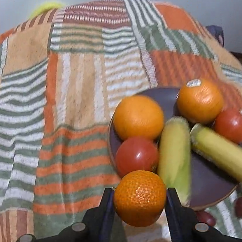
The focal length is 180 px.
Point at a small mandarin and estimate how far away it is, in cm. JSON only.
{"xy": [139, 197], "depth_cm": 10.0}
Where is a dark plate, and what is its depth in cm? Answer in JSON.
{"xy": [210, 193], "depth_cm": 19.8}
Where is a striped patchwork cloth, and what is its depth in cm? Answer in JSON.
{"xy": [24, 135], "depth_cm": 23.1}
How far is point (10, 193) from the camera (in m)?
0.163
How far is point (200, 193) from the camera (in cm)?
19.9
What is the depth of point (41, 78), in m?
0.270
